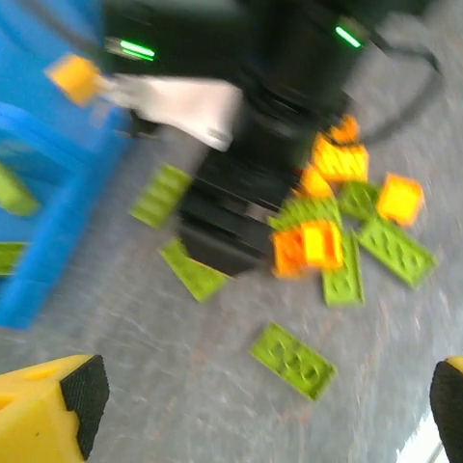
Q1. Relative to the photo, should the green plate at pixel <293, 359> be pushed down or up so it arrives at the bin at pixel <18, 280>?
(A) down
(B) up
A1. (B)

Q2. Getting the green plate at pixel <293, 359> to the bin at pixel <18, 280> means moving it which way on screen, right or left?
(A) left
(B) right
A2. (A)

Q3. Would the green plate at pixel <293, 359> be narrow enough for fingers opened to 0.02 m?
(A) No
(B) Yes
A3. (A)

